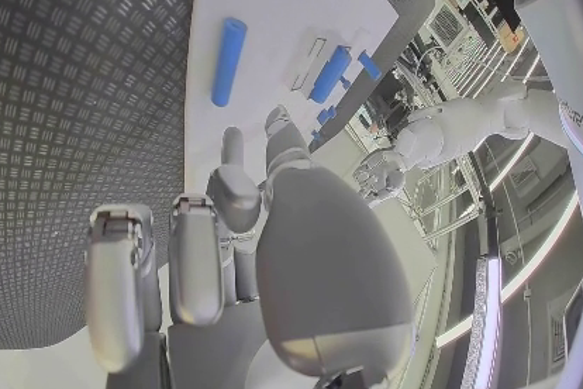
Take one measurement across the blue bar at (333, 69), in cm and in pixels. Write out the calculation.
True size ≈ 6.3 cm
Edges: (314, 99), (347, 50)
Apparent size = √((347 − 314)² + (99 − 50)²) = 59 px
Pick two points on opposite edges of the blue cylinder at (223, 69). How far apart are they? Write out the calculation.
True size ≈ 5.2 cm
Edges: (215, 105), (236, 20)
Apparent size = √((236 − 215)² + (105 − 20)²) = 88 px
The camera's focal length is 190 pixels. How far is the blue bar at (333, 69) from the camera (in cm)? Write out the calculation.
Depth = focal length × true size ÷ apparent size = 190 × 6.3 ÷ 59 = 20.3 cm
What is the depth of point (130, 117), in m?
0.11
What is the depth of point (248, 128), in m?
0.23
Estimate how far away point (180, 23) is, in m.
0.09
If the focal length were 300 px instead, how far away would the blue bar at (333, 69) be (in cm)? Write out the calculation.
Depth = focal length × true size ÷ apparent size = 300 × 6.3 ÷ 59 = 32.0 cm
